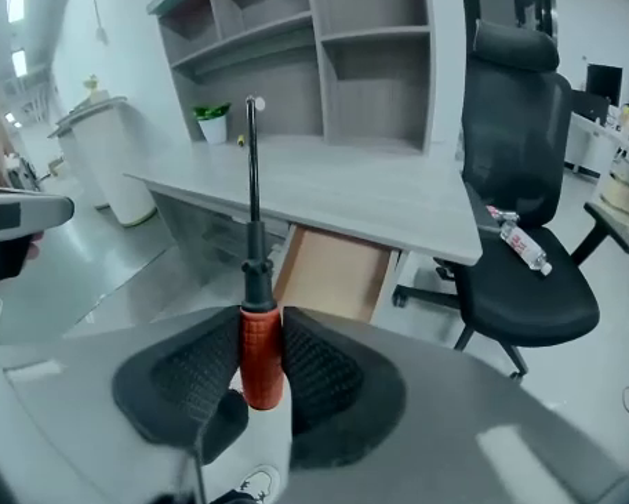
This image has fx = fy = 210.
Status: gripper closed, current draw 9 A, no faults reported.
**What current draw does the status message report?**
The status message reports a current draw of 9 A.

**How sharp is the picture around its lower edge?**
Rather blurry near the bottom.

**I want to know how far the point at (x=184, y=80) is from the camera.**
543 mm

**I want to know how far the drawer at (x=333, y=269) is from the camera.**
421 mm

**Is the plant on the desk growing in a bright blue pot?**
No, the plant's pot is white.

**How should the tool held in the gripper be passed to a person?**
Keep the metal shaft pointed away from the person and offer the handle end first.

